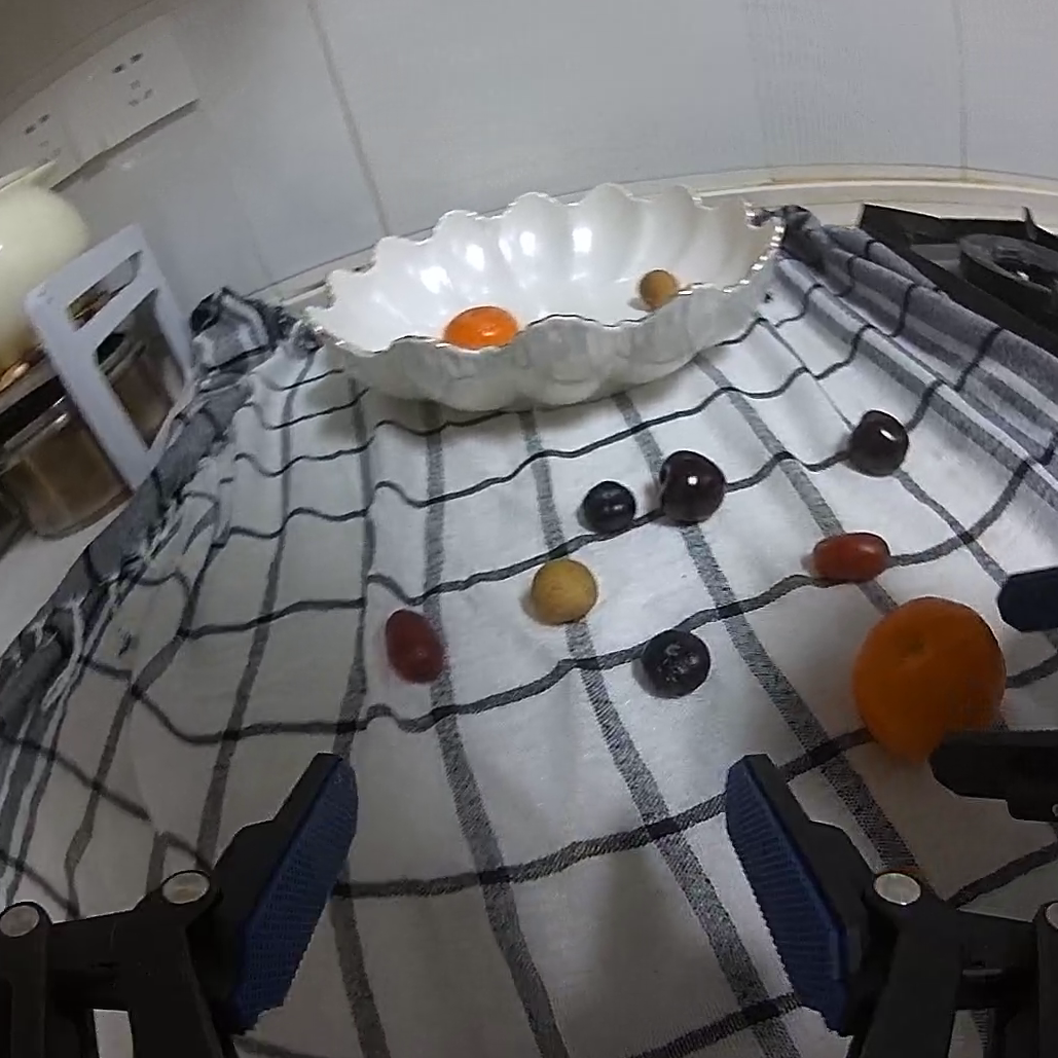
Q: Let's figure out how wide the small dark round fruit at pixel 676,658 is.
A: I'd say 0.8in.
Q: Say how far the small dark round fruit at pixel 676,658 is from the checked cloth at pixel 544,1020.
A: About 4.5in, straight-line.
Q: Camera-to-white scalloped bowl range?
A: Roughly 17.0in.
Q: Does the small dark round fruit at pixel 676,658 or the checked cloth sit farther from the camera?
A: It would be the small dark round fruit.
